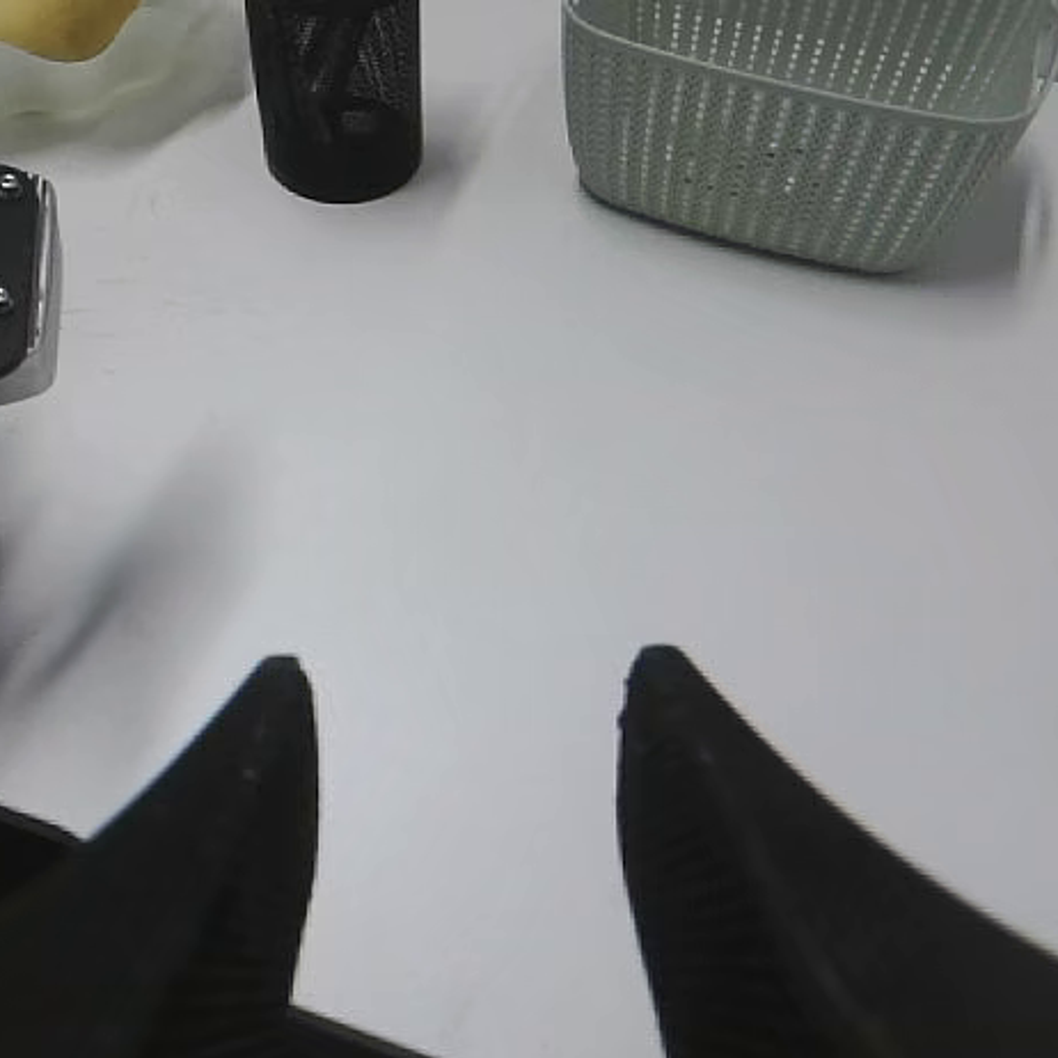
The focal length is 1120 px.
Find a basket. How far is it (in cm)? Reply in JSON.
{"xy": [830, 131], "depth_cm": 45.0}
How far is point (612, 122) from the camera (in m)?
0.486
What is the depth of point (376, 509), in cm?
41.7
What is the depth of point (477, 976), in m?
0.320
